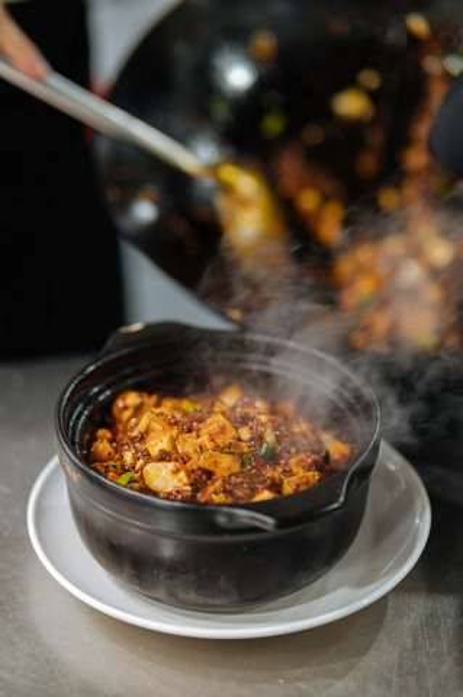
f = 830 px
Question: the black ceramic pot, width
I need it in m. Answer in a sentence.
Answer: From the image, the width of the black ceramic pot is estimated at 0.165 meters.

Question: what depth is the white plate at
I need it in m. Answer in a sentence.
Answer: The white plate is at a depth of 0.459 meters.

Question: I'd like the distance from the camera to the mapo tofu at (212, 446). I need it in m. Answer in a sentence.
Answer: The range from the camera to the mapo tofu at (212, 446) is 0.494 meters.

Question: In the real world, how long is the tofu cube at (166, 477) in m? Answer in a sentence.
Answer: At full length, the tofu cube at (166, 477) measures close to 0.026 meters.

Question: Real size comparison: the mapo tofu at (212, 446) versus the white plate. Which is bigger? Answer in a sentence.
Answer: Regardless of how they appear in the image, the bigger of the mapo tofu at (212, 446) and the white plate is the white plate.

